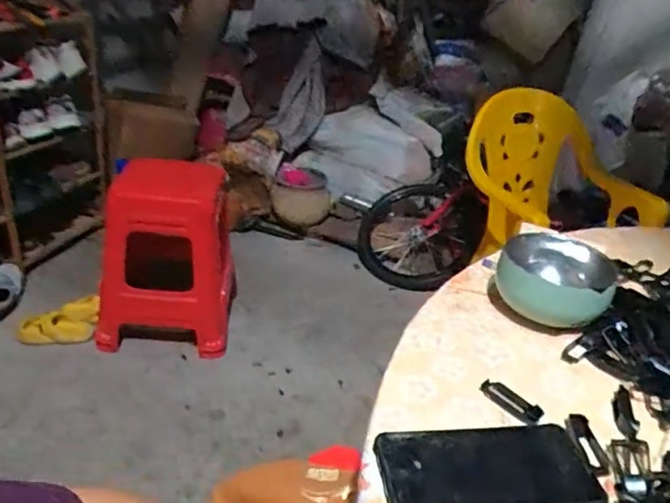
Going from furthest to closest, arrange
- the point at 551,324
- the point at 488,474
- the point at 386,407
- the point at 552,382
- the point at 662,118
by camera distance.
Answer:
the point at 662,118
the point at 551,324
the point at 552,382
the point at 386,407
the point at 488,474

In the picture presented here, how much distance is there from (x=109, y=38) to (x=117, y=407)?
1600 mm

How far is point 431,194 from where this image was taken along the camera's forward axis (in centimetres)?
228.5

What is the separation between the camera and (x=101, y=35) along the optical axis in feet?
7.476

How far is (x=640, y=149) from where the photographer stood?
6.324 feet

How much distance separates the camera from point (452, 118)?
2229mm

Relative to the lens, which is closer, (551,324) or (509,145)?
(551,324)

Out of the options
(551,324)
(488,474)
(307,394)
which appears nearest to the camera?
(488,474)

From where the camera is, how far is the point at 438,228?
2221 millimetres

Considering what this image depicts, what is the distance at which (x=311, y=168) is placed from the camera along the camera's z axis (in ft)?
7.728

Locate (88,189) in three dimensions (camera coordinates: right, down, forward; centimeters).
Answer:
(-93.3, -23.5, 203.3)

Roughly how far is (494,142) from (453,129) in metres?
0.585

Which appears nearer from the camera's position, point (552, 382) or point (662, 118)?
point (552, 382)

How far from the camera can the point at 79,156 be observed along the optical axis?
1.950 metres

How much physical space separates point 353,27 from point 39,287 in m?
1.531

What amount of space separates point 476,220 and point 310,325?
840 mm

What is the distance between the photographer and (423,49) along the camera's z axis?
2.556m

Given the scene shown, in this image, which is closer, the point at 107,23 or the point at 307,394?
the point at 307,394

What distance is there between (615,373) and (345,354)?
1232 millimetres

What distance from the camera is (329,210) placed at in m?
2.330

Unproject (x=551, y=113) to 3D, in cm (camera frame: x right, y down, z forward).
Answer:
(67.0, -42.9, 166.2)

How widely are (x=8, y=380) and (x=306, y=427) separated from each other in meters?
0.842

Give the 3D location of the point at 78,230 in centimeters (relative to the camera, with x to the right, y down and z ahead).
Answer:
(-98.9, -8.0, 206.6)
